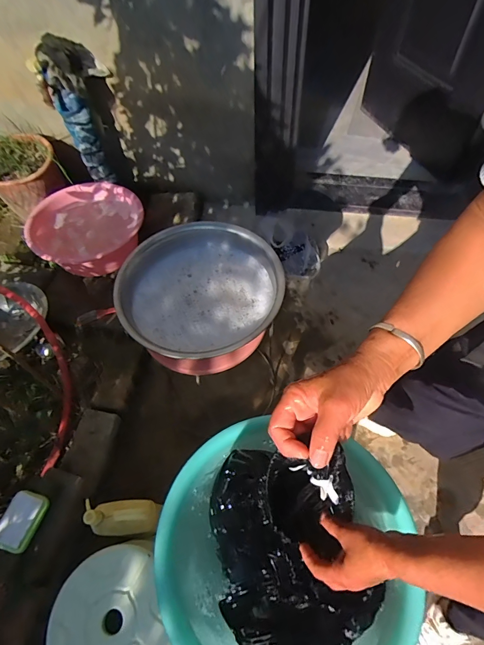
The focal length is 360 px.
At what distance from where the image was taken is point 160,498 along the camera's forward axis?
98.3cm

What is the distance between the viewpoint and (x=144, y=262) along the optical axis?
0.824m

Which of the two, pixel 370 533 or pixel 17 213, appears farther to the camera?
pixel 17 213

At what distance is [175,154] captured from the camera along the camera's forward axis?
1.465 metres

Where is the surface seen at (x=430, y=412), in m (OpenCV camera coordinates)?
(0.409, 0.195, 0.770)

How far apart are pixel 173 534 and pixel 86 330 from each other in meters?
0.974

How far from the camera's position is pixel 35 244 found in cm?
133.6

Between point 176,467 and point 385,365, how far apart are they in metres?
0.887

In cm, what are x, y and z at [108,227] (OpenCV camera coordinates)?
(-55.0, -39.0, 146.2)

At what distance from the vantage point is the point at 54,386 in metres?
1.186

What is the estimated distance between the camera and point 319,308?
1328 mm

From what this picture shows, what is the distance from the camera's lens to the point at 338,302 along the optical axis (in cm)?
133.6

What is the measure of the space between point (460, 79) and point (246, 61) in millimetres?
851

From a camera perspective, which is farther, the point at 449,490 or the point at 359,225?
the point at 359,225

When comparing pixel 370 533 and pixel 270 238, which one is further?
pixel 270 238

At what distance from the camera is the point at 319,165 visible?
1717 millimetres

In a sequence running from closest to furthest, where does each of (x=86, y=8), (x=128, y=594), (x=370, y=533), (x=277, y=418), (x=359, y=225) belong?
(x=277, y=418) → (x=370, y=533) → (x=128, y=594) → (x=86, y=8) → (x=359, y=225)

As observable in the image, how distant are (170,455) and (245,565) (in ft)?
2.160

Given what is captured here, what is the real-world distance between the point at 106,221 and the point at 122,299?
862mm

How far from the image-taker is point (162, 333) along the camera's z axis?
740 millimetres

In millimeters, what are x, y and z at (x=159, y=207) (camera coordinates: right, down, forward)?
(-355, -494, 1527)

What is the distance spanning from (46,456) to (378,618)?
973 millimetres

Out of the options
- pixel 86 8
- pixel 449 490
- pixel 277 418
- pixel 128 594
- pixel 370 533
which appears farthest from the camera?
pixel 86 8
